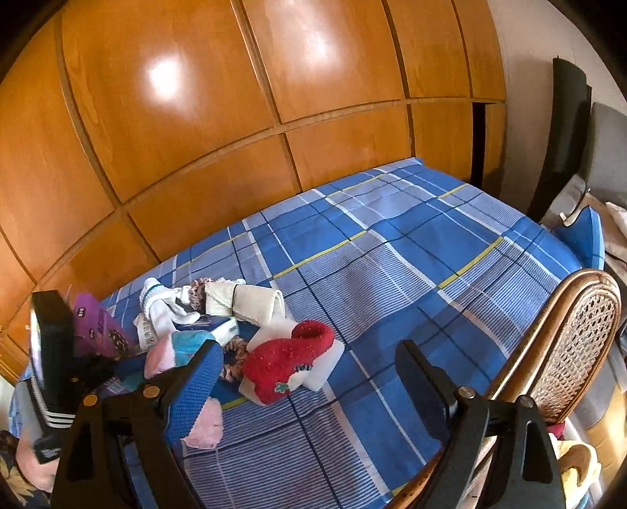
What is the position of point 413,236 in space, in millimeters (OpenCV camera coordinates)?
(164, -59, 348)

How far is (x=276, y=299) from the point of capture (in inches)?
10.98

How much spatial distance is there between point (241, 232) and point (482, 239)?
44.5cm

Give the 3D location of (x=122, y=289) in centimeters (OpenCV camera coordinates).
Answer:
(-44.3, 3.7, 45.0)

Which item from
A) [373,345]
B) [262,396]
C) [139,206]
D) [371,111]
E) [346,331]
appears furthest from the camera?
[371,111]

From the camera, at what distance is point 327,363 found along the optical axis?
0.223m

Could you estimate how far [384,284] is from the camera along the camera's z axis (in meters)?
0.296

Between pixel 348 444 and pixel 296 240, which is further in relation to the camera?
pixel 296 240

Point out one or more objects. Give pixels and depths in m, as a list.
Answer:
- red sock (290, 360): 0.199 m
- wooden wardrobe (235, 118): 0.402 m
- blue plaid bed (392, 266): 0.314 m

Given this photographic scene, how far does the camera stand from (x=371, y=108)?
1.623ft

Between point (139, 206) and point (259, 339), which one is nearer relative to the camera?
point (259, 339)

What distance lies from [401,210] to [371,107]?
32.4 centimetres

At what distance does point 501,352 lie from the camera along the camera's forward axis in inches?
7.12

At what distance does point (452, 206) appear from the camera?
381 millimetres

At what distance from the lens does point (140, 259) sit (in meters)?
0.476

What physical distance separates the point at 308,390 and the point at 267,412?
0.047 metres

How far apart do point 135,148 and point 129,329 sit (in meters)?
0.354

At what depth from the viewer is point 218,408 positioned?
208 mm
